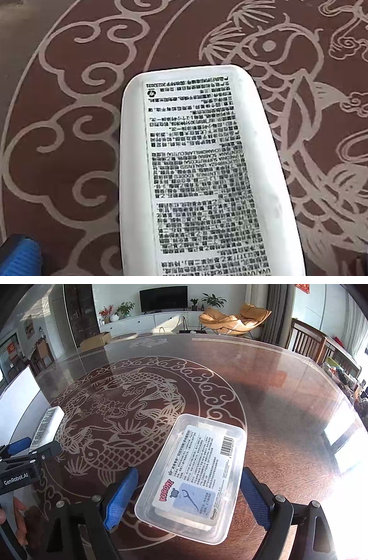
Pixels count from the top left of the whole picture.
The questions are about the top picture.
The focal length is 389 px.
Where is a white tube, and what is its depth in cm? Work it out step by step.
Position in the image: (204, 195)
Opposite edges: (121, 248), (296, 222)
Size in pixels = √((296 − 121)² + (248 − 222)²) = 177 px
Physical size ≈ 4.9 cm
Distance = focal length × physical size / size in pixels = 389 × 4.9 / 177 = 10.8 cm
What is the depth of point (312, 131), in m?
0.141
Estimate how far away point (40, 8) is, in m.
0.188
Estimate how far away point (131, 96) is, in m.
0.128
